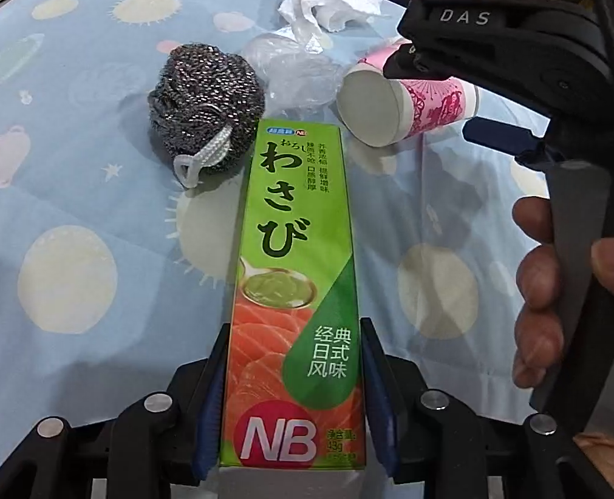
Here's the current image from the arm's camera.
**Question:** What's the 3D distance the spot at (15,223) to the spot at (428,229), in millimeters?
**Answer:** 219mm

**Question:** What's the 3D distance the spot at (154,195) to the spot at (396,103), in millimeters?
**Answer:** 137mm

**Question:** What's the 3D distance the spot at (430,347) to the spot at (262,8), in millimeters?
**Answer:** 309mm

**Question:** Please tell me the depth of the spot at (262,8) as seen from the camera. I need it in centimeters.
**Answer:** 28.9cm

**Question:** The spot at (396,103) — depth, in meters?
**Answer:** 0.191m

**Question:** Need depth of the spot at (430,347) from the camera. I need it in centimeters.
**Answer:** 16.9cm

